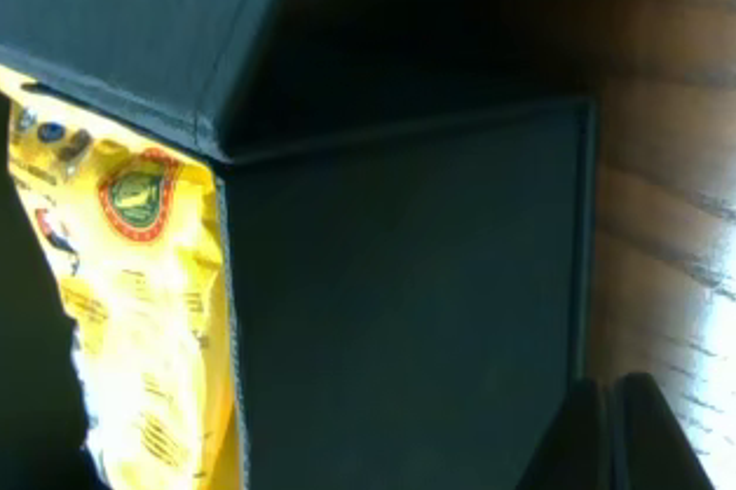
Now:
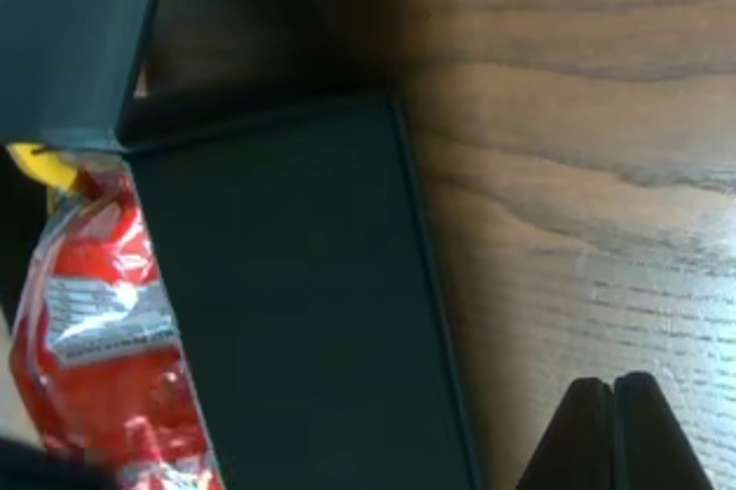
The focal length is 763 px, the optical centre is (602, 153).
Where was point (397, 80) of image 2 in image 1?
[596, 83]
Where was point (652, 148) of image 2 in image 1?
out of view
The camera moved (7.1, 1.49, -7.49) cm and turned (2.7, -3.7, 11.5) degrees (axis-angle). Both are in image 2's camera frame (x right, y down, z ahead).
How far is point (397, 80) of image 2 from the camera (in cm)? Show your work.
Match in image 1: (596, 83)
Lens distortion: small
Corrected for the turn = (596, 83) rotated by (-2.7, 3.7, -11.5) degrees = (635, 117)
Disparity in x = 635 - 397 = 238 px
Pixels from centre = 635 - 602 = 33 px
Depth = (focal length × move right - pixels from centre × move ahead) / disparity = (763 × 7.1 - 33 × (-7.49)) / 238 = (5417.3 - (-247.17)) / 238 = 5664.47 / 238 = 23.8 cm
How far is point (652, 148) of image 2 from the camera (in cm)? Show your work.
Match in image 1: out of view, so can't triangulate
Depth by eye ≈ 18.3 cm
